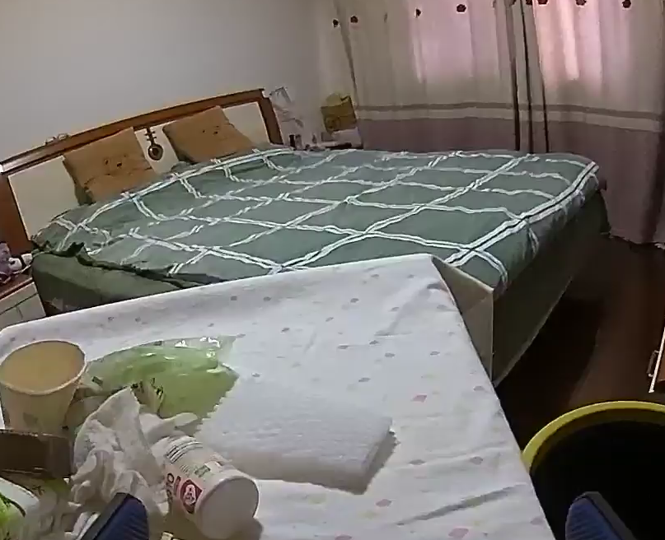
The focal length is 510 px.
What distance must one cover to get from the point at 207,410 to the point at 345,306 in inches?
8.17

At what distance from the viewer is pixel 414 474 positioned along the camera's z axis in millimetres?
325

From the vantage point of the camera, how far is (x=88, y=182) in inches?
92.68

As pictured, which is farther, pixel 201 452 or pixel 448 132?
pixel 448 132

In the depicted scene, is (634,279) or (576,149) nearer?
(634,279)

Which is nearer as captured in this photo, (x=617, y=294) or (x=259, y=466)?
(x=259, y=466)

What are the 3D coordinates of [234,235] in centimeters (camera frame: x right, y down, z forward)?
(-32.3, -12.1, 166.1)

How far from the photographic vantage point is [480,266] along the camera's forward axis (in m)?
1.14

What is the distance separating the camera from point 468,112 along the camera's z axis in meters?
3.19

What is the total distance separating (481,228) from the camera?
1329mm

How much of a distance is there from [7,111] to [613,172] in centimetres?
332.9

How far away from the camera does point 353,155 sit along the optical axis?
2.83 metres

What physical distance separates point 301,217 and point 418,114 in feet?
6.70

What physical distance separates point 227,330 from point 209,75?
292.8 centimetres

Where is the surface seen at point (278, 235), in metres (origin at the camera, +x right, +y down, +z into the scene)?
(-0.164, -0.110, 1.558)

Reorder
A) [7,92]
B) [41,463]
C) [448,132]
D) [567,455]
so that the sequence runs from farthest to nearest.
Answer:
[448,132], [7,92], [567,455], [41,463]

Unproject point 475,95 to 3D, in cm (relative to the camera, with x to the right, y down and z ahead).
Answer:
(91.5, -118.0, 311.2)

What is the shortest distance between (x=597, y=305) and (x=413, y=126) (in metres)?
1.90

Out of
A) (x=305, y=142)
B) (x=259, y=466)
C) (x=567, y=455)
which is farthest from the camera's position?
(x=305, y=142)

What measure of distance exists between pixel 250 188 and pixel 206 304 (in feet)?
5.97

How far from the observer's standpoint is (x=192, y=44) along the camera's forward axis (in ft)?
9.66

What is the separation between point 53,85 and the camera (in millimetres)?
2321

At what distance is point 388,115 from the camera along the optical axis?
3.57m
